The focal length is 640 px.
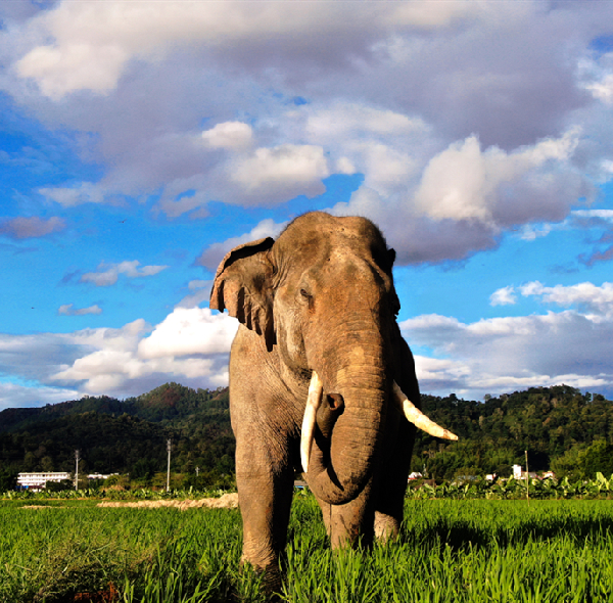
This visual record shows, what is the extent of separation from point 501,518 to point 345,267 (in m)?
7.53

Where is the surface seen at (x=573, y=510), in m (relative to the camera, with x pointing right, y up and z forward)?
(5.23, -4.09, 12.50)

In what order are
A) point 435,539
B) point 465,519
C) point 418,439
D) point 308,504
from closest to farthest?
point 435,539 → point 465,519 → point 308,504 → point 418,439

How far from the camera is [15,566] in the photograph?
447 centimetres

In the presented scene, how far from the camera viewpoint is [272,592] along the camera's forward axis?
4.92 m

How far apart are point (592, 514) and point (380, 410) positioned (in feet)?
28.7

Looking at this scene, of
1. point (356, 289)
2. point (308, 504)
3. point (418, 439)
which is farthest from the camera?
point (418, 439)

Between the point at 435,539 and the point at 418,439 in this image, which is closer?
the point at 435,539

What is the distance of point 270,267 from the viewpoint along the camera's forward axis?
17.6ft

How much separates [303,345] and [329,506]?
4.60ft

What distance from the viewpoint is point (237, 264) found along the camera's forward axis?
5434 mm

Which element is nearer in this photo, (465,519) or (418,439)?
(465,519)

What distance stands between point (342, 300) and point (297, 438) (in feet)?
4.92

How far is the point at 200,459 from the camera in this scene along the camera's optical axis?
59188 mm

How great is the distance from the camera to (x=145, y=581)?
4.07 meters

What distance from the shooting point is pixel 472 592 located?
4039 millimetres

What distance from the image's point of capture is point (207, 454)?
62.8 metres

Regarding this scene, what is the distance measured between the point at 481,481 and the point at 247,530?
19.9 meters

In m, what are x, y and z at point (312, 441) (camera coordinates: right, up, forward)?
(0.04, -0.97, 4.46)

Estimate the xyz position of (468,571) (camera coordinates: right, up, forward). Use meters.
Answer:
(1.14, -1.91, 4.51)

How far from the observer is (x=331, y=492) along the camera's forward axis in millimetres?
4422

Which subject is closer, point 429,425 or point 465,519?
point 429,425

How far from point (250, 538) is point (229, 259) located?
2.28 m
